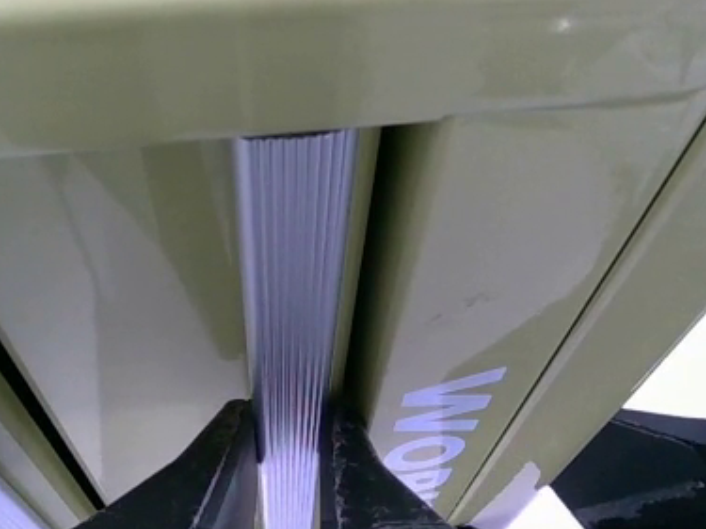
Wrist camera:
Relative to the camera, the spot at (89, 377) sits at a depth of 4.7 inches.
Measured from the camera, the closer of the spot at (334, 51) and the drawer handle at (290, 253) is the spot at (334, 51).
distance from the spot at (691, 240) to the drawer handle at (290, 253) is roughly 2.1 inches
The estimated depth of the spot at (304, 356) from the camera is 4.5 inches.
From the viewpoint of this photo, the spot at (590, 302) is 4.4 inches away.
Looking through the camera, the spot at (66, 198) is about 3.3 inches away.
